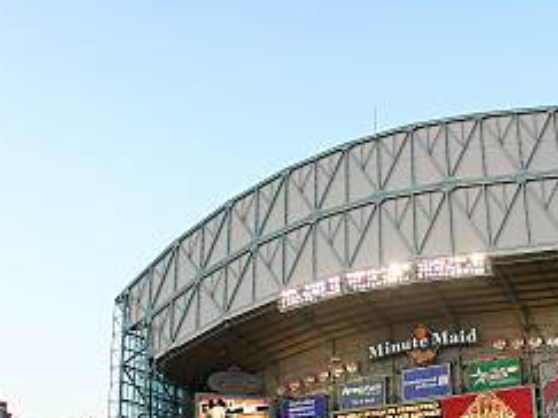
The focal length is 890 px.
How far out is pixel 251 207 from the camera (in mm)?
60154

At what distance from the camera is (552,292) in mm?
50184

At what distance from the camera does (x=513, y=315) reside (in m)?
51.7

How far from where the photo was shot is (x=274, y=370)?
6151cm

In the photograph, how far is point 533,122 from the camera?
51.5 m

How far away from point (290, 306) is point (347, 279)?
377 centimetres

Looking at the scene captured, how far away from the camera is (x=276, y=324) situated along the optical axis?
56372 millimetres

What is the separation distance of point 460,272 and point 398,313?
6900 mm

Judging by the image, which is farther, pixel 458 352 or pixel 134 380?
pixel 134 380

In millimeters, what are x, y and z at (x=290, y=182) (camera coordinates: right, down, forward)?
(848, -1673, 58337)

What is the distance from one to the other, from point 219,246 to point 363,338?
12.1 metres

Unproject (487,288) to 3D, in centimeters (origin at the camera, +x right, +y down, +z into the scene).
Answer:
(1191, 451, 4973)

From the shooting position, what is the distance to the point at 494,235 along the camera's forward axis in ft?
159

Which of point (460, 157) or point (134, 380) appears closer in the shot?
point (460, 157)

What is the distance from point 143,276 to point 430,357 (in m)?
25.3

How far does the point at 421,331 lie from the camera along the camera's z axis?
52101mm

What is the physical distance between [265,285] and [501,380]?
15.9m

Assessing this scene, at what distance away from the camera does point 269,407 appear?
177 ft

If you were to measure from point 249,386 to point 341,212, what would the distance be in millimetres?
15212

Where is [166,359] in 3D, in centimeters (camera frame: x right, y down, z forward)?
(-741, 1017, 6142)
